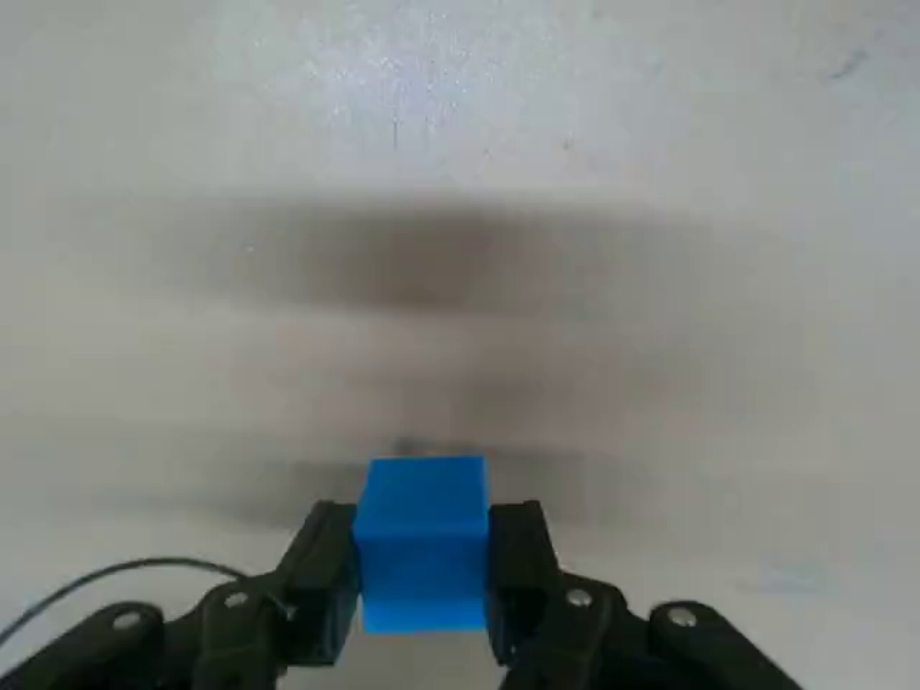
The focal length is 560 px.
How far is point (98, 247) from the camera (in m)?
0.168
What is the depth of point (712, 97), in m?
0.157
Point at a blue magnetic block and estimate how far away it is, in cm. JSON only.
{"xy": [421, 544], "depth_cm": 12.3}
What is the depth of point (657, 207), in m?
0.166
